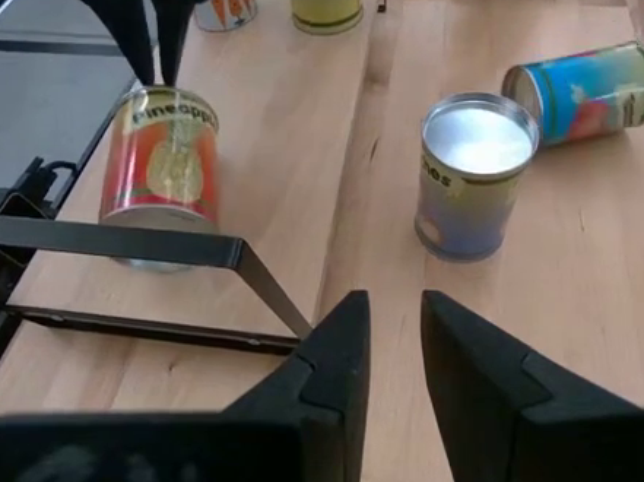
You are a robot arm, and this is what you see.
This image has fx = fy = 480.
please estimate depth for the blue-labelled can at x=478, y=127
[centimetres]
28.3 centimetres.
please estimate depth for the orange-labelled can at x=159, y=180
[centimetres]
26.7 centimetres.
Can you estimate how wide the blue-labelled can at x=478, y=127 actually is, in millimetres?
56 millimetres.
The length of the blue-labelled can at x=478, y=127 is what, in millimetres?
113 millimetres.
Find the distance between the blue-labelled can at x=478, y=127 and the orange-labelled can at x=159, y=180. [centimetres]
18.8 centimetres.
